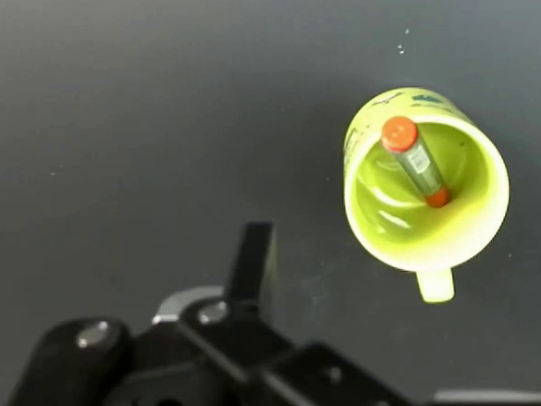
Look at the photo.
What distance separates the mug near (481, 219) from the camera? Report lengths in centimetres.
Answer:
37 cm.
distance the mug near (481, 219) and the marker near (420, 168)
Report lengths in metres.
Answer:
0.05 m.
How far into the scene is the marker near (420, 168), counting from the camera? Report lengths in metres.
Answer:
0.35 m.
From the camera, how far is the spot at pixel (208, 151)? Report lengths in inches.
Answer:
18 in.
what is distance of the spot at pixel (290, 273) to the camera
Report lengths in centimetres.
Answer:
49 cm.
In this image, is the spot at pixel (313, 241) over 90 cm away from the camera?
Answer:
Nope.
